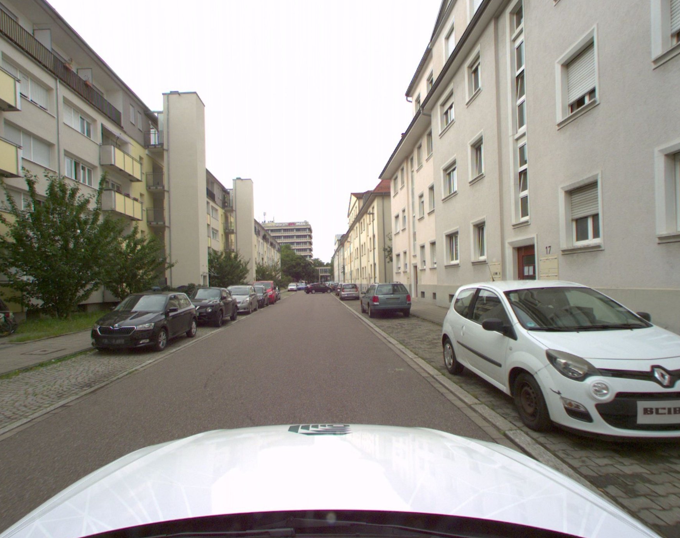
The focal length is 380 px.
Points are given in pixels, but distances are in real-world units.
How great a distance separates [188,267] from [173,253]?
1.62 m

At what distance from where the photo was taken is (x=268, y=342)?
981cm

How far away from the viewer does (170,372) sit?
6914 millimetres

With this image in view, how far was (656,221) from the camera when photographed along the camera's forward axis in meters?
7.22

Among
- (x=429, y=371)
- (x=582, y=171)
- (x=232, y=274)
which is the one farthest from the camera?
(x=232, y=274)

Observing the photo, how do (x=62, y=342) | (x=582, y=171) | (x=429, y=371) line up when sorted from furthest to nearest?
1. (x=62, y=342)
2. (x=582, y=171)
3. (x=429, y=371)

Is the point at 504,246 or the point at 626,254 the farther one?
the point at 504,246

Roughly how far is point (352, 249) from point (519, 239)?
52.1m

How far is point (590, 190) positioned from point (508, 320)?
5.67m

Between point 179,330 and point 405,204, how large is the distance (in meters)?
20.3

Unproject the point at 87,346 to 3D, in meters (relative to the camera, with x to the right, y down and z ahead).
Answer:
(-6.76, 2.05, 9.50)

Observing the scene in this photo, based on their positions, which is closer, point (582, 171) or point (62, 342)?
point (582, 171)

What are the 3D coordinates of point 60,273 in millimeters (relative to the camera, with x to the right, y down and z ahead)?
(-10049, 160, 12781)

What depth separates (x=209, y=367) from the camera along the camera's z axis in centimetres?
700

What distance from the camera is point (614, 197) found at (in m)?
8.14

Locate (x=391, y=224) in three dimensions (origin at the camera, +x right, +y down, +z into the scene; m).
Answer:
(4.27, -3.70, 32.34)

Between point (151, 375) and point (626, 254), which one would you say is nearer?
point (151, 375)

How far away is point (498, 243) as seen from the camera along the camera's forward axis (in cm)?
1305

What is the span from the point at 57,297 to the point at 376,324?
1285 cm

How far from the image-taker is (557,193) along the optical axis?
993cm

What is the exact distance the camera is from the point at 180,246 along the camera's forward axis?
28083 mm

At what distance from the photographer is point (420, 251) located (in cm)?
2406

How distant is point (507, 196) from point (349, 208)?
179 ft
